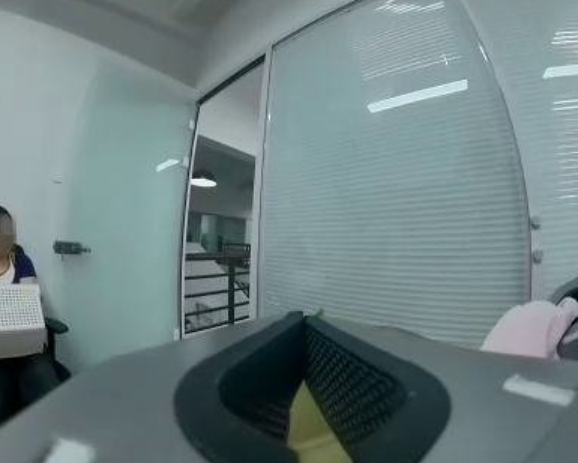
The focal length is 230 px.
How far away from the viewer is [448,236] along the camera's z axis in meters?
0.658

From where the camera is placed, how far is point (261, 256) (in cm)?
117.2

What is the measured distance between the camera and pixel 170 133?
171.8 centimetres

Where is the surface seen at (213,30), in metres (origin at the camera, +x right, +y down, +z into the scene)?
(-0.874, -2.195, 1.891)

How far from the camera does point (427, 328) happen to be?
0.684 meters

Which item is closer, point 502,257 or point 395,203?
point 502,257

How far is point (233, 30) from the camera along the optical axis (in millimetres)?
1625

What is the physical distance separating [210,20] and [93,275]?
9.489 ft

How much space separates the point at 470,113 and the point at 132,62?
2346 millimetres

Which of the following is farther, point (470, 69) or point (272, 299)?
point (272, 299)

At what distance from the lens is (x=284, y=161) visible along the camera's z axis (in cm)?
111.3

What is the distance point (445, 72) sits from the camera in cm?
63.6

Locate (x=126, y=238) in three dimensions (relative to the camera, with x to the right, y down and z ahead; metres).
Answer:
(-1.205, 0.076, 1.509)

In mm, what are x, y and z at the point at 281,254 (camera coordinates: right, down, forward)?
(-36, 113, 1093)

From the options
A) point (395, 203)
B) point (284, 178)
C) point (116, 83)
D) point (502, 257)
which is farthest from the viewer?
point (116, 83)

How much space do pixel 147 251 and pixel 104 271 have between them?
355mm

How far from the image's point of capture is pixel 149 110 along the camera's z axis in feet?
5.098

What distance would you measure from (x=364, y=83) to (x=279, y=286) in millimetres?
1027

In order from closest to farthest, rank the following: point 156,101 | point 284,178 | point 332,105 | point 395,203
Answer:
1. point 395,203
2. point 332,105
3. point 284,178
4. point 156,101

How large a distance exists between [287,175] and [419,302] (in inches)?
31.54

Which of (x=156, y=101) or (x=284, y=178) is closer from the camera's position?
(x=284, y=178)

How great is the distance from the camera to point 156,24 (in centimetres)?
151.0

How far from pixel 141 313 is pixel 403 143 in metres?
2.030
